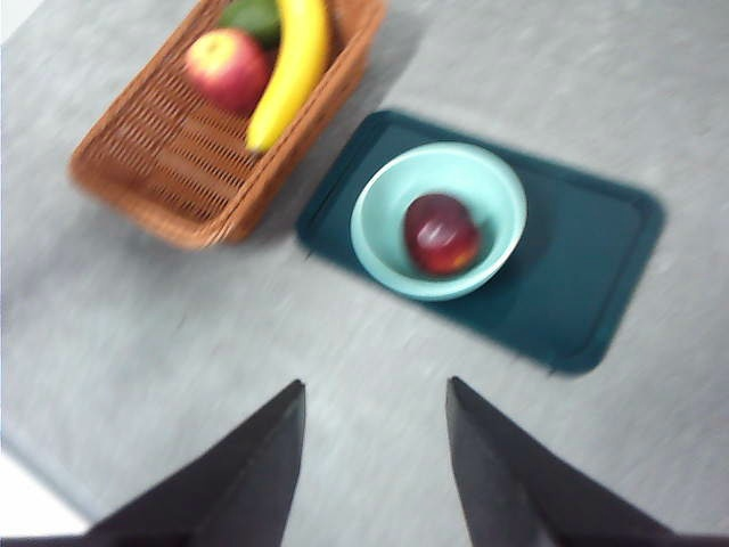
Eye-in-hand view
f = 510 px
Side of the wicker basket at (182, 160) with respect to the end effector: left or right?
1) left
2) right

1

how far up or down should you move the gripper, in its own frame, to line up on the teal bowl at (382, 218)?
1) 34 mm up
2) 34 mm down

2

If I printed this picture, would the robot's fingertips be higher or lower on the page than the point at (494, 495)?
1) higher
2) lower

1

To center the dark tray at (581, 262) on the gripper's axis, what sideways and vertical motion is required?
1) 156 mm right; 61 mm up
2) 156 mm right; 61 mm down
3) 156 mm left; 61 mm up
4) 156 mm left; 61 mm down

2

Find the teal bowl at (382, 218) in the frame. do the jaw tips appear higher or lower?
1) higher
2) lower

2

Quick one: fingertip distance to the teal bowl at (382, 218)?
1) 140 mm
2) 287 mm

2

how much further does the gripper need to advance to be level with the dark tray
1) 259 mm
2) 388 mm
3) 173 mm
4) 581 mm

1

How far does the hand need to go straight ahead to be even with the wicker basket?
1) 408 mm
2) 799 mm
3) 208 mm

1

